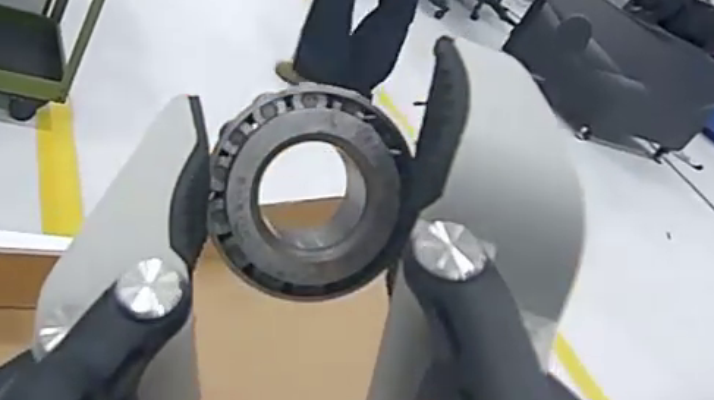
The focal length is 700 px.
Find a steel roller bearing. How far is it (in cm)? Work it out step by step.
Pixel: (329, 260)
Endpoints: (303, 299), (314, 87)
Span in the image = √((314 - 303)² + (299 - 87)²) = 212 px
Physical span ≈ 3.7 cm
Depth = focal length · physical span / span in the image = 700 · 3.7 / 212 = 12.2 cm
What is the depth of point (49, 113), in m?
1.820
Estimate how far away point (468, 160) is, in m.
0.099
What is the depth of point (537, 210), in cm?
9.5
